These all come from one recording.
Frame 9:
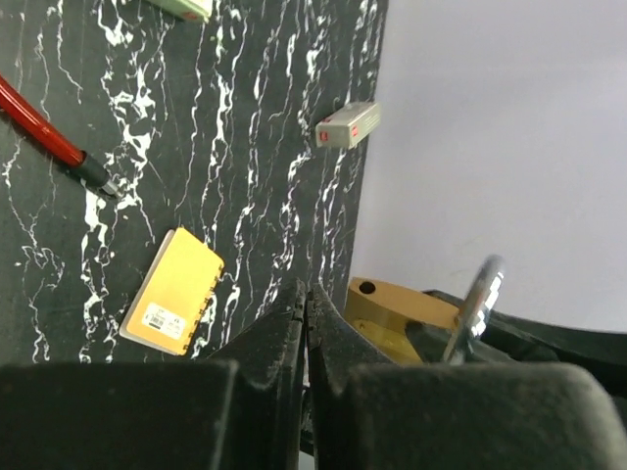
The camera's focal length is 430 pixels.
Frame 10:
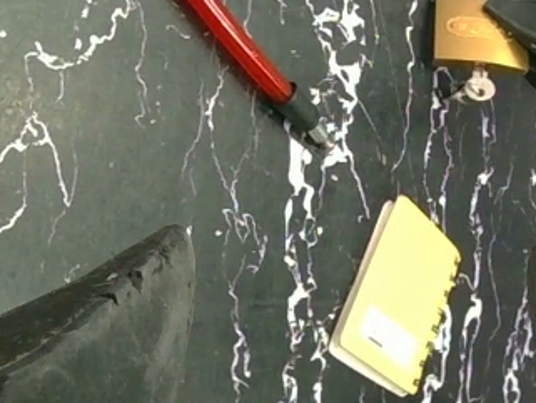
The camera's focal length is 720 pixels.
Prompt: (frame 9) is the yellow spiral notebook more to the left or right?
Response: left

